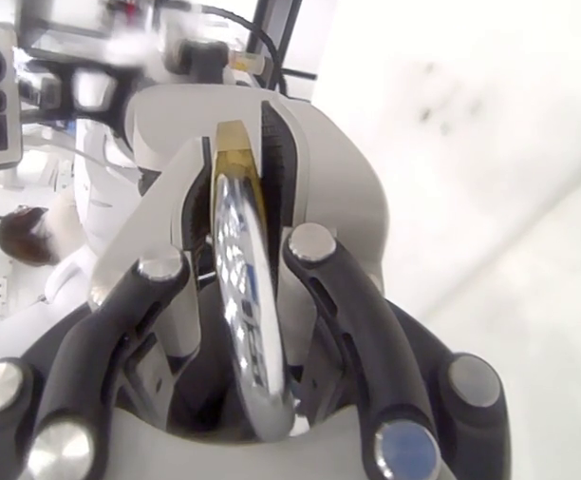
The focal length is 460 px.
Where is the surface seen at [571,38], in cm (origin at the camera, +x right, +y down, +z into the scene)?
(14.2, -10.0, 22.3)

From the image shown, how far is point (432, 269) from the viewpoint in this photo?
1.046ft

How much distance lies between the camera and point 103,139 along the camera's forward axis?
0.874 ft

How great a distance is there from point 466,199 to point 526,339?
0.277 ft

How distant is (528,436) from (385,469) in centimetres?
22.7

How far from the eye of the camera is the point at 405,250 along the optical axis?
34.4 cm

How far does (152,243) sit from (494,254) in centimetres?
22.9

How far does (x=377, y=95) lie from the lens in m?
0.385

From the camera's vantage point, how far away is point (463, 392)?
0.253ft

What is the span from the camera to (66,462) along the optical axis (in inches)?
2.34

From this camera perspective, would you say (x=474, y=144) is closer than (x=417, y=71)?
Yes

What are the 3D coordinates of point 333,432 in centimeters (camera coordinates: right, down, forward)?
(0.5, 2.6, 6.9)

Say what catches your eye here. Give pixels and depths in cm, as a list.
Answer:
- padlock [239, 245]: 9.5 cm

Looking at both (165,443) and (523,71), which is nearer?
(165,443)

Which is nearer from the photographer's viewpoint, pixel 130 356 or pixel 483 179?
pixel 130 356

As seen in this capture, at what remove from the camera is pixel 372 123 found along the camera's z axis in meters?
0.390

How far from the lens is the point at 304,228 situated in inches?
3.60

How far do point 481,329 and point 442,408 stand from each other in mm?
222
